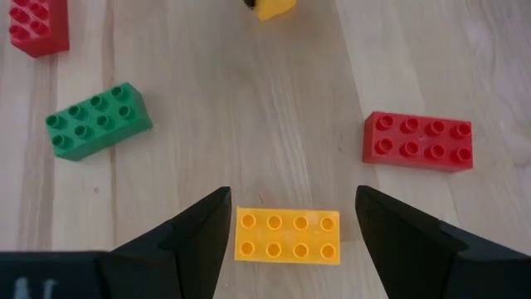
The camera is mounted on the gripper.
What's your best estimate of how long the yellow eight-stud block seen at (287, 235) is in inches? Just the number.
2.4
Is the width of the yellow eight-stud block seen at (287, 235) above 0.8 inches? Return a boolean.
True
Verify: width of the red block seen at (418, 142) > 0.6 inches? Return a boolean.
True
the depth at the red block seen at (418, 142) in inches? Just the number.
6.8
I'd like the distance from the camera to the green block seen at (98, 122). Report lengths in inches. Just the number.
7.2
